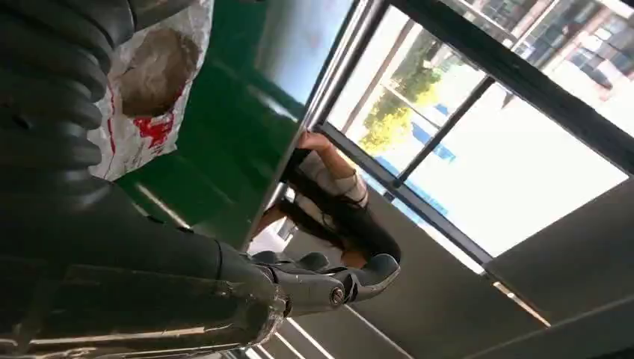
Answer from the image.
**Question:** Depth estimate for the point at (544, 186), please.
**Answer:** 2.39 m

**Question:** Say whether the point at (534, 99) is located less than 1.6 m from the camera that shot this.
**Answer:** Nope

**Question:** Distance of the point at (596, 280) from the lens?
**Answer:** 2.32 m

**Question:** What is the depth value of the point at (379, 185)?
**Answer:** 3.00 m

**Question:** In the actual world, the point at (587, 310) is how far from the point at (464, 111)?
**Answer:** 1.78 m

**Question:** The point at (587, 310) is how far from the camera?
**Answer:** 2.44 m

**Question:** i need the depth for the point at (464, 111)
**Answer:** 2.46 m

